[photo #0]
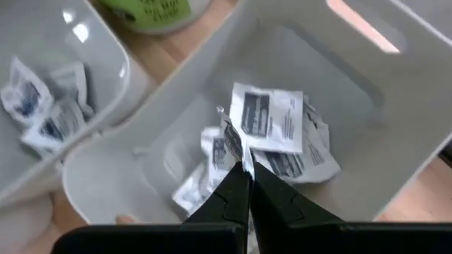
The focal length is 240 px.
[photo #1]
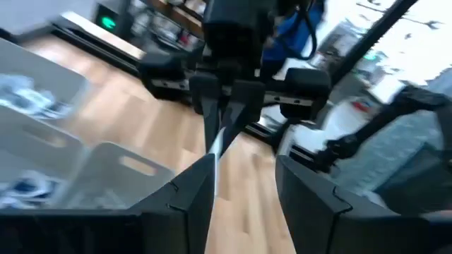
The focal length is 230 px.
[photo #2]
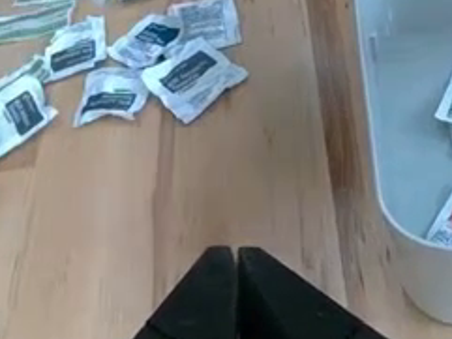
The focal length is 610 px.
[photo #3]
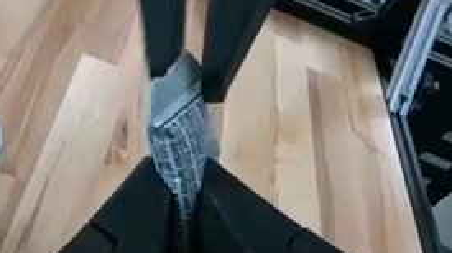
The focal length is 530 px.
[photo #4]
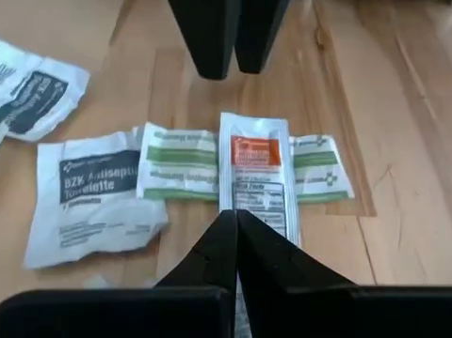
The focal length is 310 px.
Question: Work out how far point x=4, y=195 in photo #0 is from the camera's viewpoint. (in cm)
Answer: 13.1 centimeters

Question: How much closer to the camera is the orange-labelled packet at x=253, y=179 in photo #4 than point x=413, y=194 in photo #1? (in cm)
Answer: 115.8 centimeters

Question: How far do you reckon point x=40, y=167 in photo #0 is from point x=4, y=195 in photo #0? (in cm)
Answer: 2.5 centimeters

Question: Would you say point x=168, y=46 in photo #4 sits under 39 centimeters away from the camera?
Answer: Yes

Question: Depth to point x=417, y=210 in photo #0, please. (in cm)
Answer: 18.5 centimeters

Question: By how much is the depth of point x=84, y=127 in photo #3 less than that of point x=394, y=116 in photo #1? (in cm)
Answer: 28.0 centimeters

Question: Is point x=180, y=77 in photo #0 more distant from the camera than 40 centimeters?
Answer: No

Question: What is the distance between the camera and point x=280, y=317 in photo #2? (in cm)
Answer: 7.7 centimeters

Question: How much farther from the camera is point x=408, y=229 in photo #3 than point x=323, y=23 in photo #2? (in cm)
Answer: 8.4 centimeters

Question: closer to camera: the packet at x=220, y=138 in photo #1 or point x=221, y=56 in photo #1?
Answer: The packet at x=220, y=138 in photo #1

